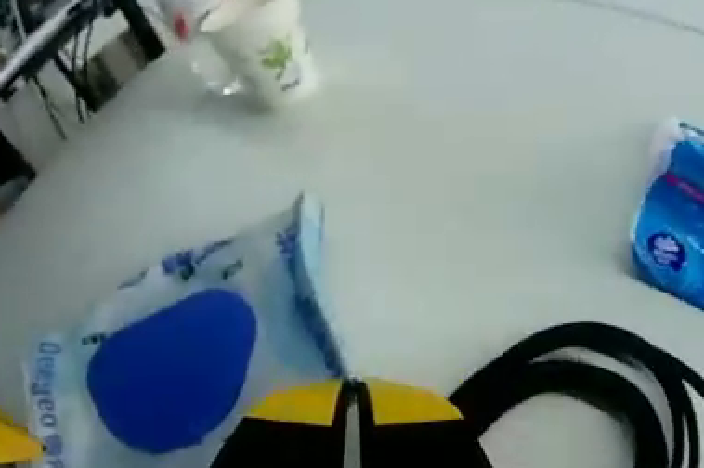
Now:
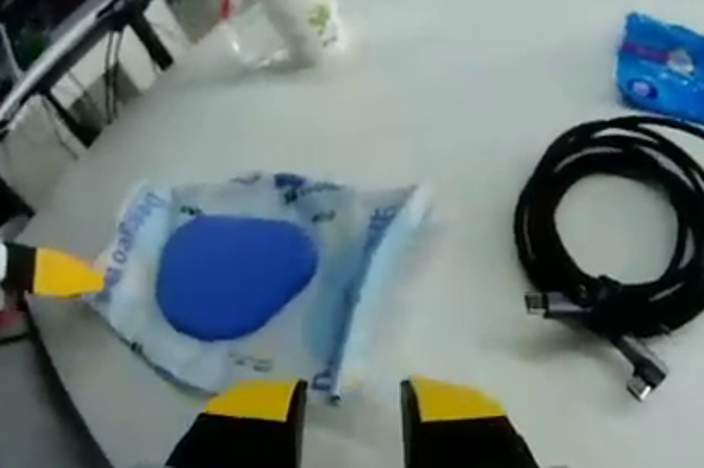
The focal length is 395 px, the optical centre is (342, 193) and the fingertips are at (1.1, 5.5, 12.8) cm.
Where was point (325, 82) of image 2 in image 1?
[278, 140]
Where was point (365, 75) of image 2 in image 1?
[320, 139]
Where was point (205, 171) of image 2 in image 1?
[131, 245]
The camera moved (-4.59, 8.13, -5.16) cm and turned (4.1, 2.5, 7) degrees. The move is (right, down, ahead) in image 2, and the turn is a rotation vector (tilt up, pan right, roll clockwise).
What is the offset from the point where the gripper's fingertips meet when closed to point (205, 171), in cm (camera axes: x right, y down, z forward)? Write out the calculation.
Same point in image 1: (131, 245)
Lens distortion: significant, but it mostly cancels in the depth
Corrected for the turn = (131, 245) rotated by (-4.1, -2.5, -7) degrees = (115, 303)
Shift in y = 303 - 171 = 132 px
Pixels from centre = 303 - 193 = 110 px
Depth = (focal length × move down - pixels from centre × move ahead) / shift = (395 × 8.13 - 110 × (-5.16)) / 132 = (3211.35 - (-567.6)) / 132 = 3778.95 / 132 = 28.6 cm
Right of the camera ≈ -10.4 cm
Down from the camera ≈ -1.6 cm
Offset = (right, down, depth) - fingertips = (-10.4, -1.6, 28.6) - (1.1, 5.5, 12.8) = (-11.5, -7.1, 15.8) cm
Is that point where the fingertips would close? no
